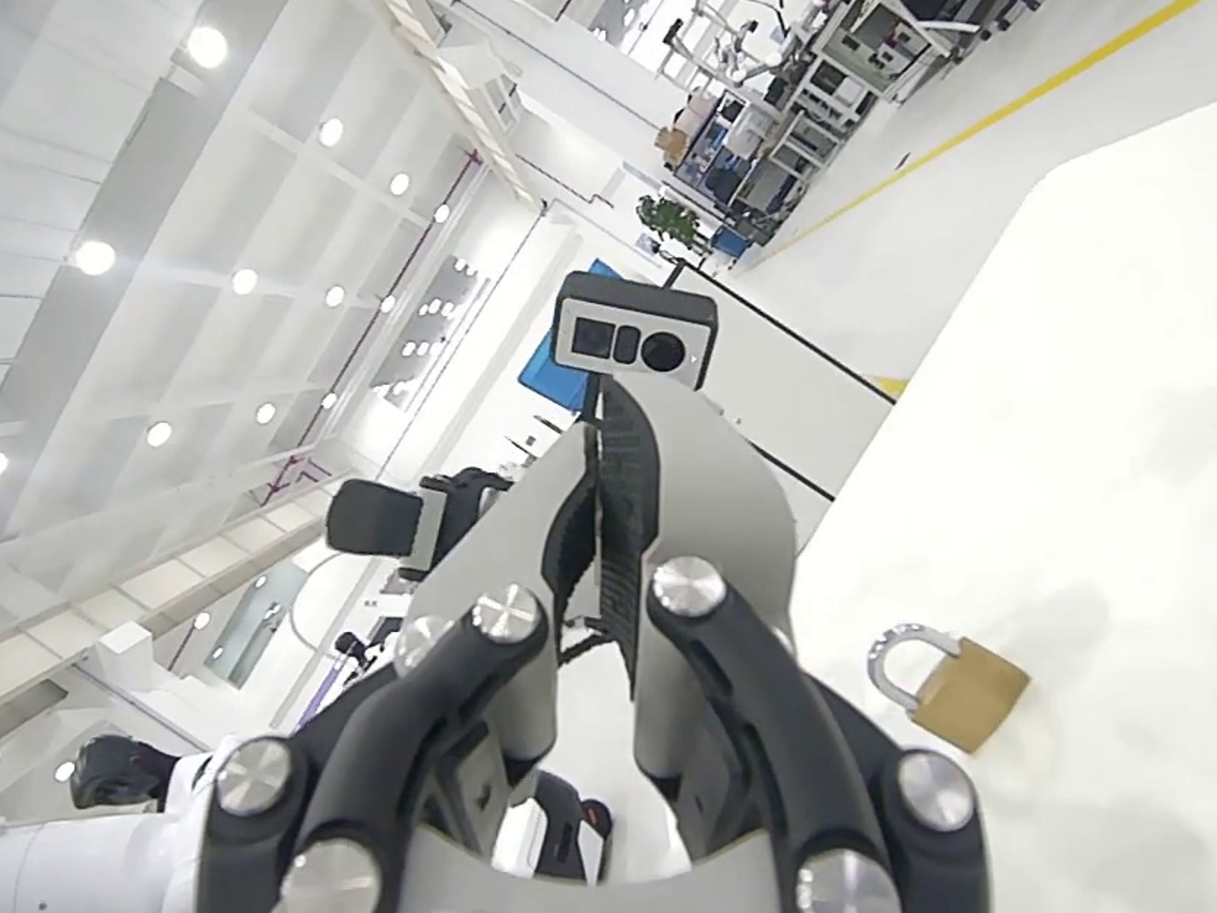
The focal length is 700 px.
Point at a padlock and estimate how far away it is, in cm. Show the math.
Location: (973, 689)
Edges: (915, 722), (966, 638)
Size in the image = √((966 - 915)² + (722 - 638)²) = 98 px
Real size ≈ 4.3 cm
Depth = focal length × real size / size in the image = 700 × 4.3 / 98 = 30.7 cm
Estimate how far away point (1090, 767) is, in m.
0.245
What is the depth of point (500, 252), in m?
6.549
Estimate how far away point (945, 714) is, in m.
0.301
